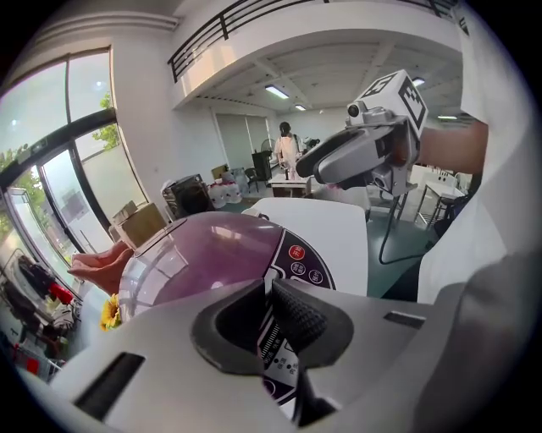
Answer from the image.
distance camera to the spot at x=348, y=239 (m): 0.43
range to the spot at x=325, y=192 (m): 1.04
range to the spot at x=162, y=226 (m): 1.47
